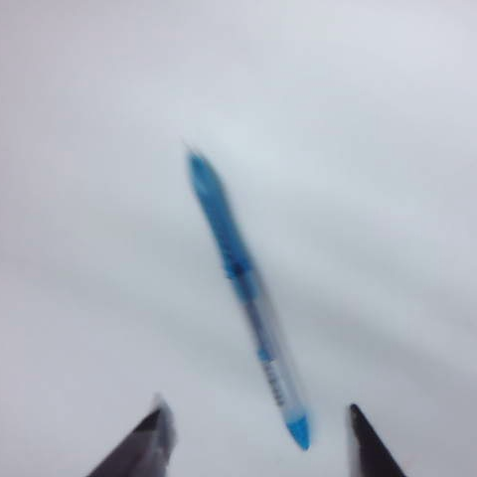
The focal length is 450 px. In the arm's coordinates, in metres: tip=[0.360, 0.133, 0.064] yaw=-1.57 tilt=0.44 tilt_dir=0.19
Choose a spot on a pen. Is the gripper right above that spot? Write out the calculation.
Pen: pixel (238, 267)
Spot straight below the gripper: (304, 296)
Error right in the image ≈ -0.027 m
Error up in the image ≈ 0.013 m
Image right, in the arm's axes = (cos(yaw), sin(yaw)) = (cos(-1.57), sin(-1.57)) = (0.001, -1.000)
Image up, in the arm's axes = (-sin(yaw), cos(yaw)) = (1.000, 0.001)
Move = error right × image right + error up × image up = -0.027 × (0.001, -1.000) + 0.013 × (1.000, 0.001) = (0.013, 0.027) m
New position = tip + move = (0.360, 0.133) + (0.013, 0.027) = (0.373, 0.160) m
Distance to move = √(0.013² + 0.027²) = 0.030 m
Lined up (within 0.02 m)? 0.030 ≥ 0.02, so no
